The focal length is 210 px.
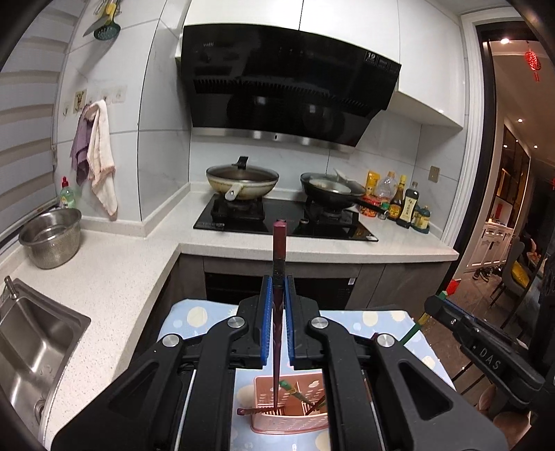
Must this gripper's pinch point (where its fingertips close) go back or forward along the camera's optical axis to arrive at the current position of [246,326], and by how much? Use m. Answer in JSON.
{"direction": "back", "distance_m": 0.055}

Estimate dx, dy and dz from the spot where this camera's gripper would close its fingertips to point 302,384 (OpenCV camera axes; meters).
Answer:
(0.037, 0.196, 0.115)

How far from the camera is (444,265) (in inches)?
34.01

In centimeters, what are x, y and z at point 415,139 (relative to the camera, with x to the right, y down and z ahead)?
(94.9, -59.1, 116.0)

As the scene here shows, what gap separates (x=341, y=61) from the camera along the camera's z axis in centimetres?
62.4

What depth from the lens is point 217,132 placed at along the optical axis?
1.005 metres

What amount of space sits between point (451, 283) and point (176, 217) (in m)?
1.777

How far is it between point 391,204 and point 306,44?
96.1cm

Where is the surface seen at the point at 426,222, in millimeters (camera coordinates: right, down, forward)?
(876, -13, 1035)

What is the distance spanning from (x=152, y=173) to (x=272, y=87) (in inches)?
23.25

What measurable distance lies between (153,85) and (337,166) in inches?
40.98

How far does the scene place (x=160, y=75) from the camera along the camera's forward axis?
523mm

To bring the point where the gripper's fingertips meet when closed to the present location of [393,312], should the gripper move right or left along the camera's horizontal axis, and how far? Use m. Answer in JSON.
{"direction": "right", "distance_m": 0.347}

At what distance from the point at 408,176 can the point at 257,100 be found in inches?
43.59

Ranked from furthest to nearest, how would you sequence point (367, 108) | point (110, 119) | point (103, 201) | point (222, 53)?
point (367, 108)
point (222, 53)
point (103, 201)
point (110, 119)

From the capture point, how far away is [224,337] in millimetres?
68

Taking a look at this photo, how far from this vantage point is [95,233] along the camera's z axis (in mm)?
581

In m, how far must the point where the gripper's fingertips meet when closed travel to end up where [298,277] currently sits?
0.661

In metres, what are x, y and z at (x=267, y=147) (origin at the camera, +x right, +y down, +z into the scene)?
(-0.055, -0.427, 1.122)

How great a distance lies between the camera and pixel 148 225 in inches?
25.56

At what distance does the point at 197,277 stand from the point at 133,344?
1.386 ft

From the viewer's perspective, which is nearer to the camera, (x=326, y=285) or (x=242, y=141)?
(x=326, y=285)

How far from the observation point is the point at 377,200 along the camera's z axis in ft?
3.699

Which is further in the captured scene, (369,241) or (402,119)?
(402,119)

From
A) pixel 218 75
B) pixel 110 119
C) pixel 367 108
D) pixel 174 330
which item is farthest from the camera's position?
pixel 367 108

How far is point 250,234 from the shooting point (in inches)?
30.37

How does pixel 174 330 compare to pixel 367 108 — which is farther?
pixel 367 108
